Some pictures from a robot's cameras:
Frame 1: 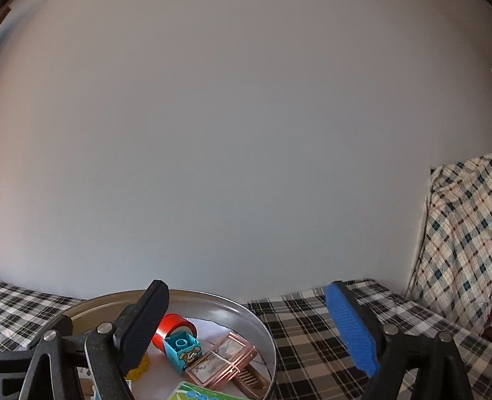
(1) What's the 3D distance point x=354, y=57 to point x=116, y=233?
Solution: 64.9 centimetres.
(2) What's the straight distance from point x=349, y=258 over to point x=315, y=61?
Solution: 43.9 centimetres.
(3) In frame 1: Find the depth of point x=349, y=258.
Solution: 42.9 centimetres.
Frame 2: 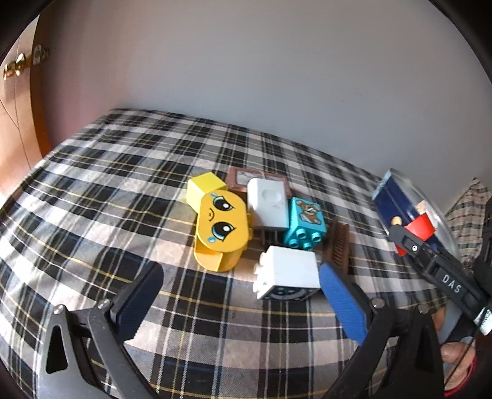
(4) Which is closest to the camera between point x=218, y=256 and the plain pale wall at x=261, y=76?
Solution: Point x=218, y=256.
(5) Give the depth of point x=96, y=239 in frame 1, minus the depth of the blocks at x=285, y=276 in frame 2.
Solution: 22.5 centimetres.
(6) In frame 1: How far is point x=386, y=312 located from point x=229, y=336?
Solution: 28.8 centimetres.
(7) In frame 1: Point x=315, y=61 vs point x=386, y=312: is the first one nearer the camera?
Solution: No.
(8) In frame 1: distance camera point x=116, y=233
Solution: 35.1 centimetres.
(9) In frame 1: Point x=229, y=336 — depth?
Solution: 20.3 centimetres.
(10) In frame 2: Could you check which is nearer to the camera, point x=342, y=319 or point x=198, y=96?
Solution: Point x=342, y=319.
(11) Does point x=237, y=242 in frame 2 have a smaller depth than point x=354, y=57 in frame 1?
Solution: Yes.
